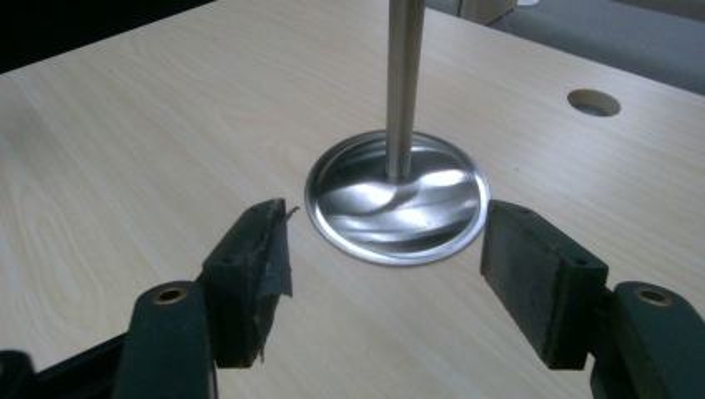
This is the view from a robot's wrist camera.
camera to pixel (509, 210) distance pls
approximately 9.1 centimetres

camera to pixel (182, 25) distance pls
approximately 51.9 centimetres

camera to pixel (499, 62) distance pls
approximately 42.2 centimetres

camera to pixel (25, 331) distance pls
approximately 23.2 centimetres

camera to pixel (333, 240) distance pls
approximately 26.2 centimetres

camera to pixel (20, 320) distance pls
approximately 23.7 centimetres

